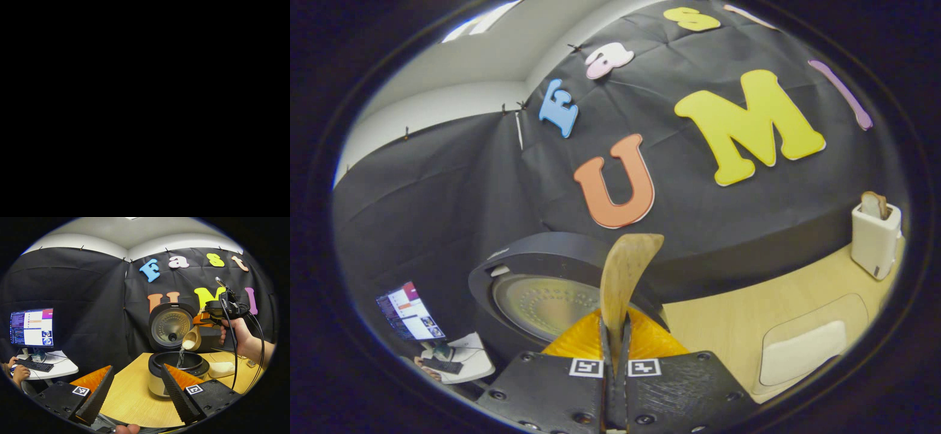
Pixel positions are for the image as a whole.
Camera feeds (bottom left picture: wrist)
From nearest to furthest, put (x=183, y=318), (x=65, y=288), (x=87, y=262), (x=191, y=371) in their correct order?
(x=191, y=371) → (x=183, y=318) → (x=65, y=288) → (x=87, y=262)

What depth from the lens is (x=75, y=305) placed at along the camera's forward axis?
2.139 feet

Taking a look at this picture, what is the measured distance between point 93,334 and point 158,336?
2.128 feet

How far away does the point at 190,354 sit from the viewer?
36.8cm

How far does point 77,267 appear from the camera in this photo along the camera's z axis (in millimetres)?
561

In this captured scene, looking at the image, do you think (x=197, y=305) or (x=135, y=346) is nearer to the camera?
(x=197, y=305)

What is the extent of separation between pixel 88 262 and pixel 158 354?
110.4 centimetres

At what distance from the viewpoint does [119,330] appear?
0.983m

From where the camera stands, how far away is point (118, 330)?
0.973 m

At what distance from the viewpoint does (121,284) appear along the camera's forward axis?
3.281ft

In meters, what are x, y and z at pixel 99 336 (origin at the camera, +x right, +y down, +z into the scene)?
(-0.431, 0.112, 0.827)

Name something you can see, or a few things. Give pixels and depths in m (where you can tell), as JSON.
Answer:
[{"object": "counter", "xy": [129, 398], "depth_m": 0.257}, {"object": "rice cooker", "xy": [157, 381], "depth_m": 0.242}, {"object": "screen", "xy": [32, 327]}]

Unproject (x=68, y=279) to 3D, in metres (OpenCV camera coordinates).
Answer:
(-0.653, -0.459, 0.532)

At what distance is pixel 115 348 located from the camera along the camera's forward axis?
3.082 ft

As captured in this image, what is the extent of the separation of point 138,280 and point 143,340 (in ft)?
2.511

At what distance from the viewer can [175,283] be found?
2.633 feet

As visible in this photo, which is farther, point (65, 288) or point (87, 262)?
point (87, 262)

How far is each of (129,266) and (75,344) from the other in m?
1.230
